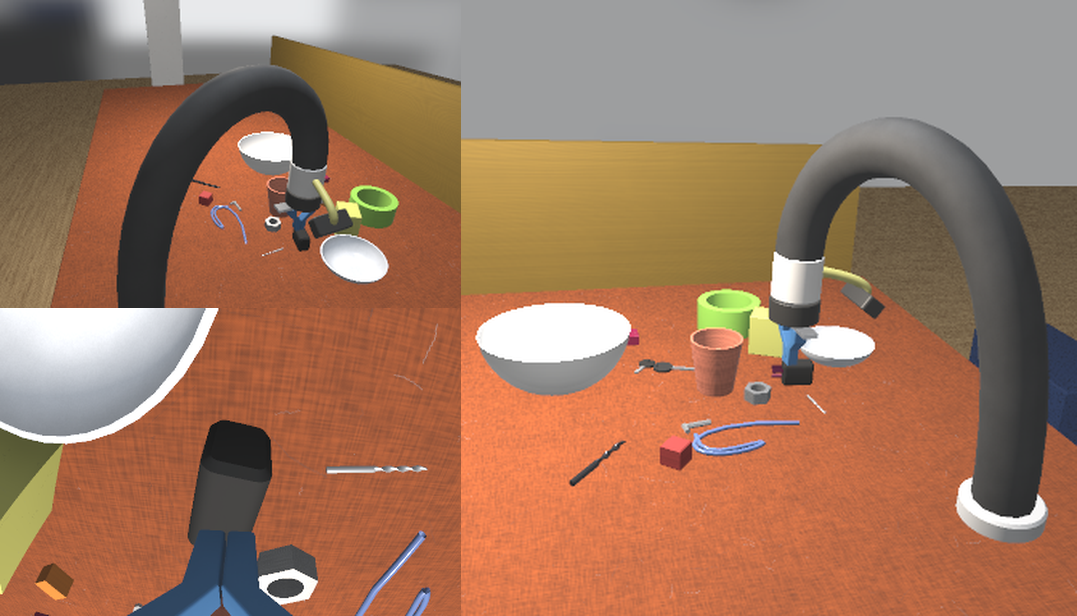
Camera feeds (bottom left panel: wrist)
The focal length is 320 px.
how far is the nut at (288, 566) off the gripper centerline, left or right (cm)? From here, 2.7 cm to the right.
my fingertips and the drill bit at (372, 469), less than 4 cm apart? no
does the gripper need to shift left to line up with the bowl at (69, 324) yes
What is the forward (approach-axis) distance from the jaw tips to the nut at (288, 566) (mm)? Roughly 21 mm ahead of the tips.
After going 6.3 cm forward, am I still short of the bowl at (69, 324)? no
